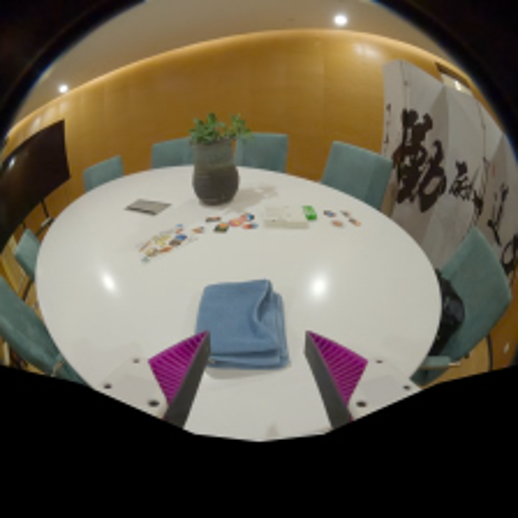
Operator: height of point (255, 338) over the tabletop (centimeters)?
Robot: 3.7
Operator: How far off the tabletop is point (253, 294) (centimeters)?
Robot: 4.5
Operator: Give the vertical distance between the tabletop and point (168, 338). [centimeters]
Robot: 0.0
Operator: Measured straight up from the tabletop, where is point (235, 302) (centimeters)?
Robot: 4.0
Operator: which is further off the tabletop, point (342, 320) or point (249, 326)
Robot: point (249, 326)
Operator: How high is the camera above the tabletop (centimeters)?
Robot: 37.4
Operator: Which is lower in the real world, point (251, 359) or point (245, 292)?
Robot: point (251, 359)
